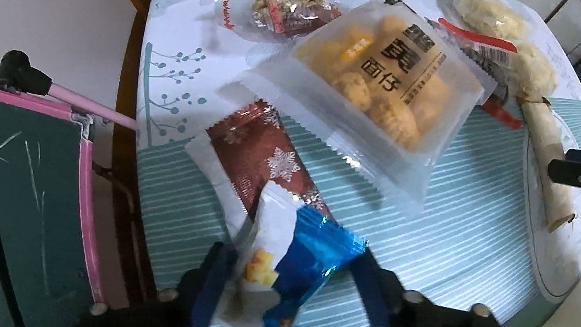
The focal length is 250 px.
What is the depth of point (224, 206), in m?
0.112
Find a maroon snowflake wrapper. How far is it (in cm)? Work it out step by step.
Location: (260, 162)
Edge pixels: (218, 197), (298, 155)
Apparent size = √((298 - 218)² + (197 - 155)²) = 90 px
True size ≈ 4.3 cm
Distance = focal length · true size / apparent size = 250 · 4.3 / 90 = 11.9 cm
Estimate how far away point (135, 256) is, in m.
0.747
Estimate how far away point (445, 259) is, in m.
0.122
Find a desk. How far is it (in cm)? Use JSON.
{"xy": [430, 267], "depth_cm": 12.1}
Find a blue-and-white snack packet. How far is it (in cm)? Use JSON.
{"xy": [289, 275], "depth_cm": 9.5}
